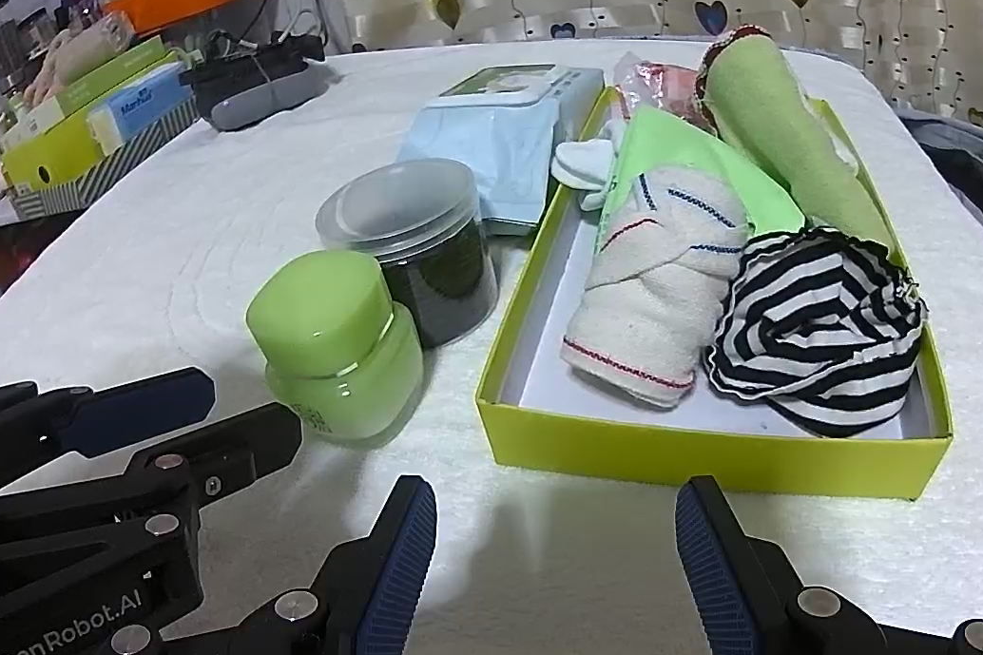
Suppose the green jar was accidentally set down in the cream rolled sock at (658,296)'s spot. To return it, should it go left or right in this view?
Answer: left
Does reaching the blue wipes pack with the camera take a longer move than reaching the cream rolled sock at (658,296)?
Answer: yes
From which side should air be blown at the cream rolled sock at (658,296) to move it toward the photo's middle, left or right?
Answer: right
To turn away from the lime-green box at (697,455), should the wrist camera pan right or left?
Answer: left
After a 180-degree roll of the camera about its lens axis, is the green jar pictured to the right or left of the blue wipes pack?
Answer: right
